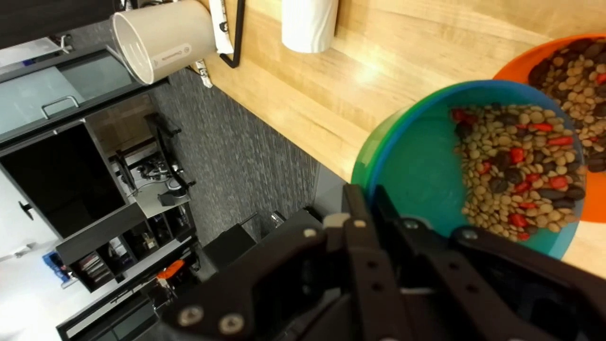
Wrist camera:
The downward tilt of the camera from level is 31°.
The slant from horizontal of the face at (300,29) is 19°.
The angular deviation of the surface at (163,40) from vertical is 4°.
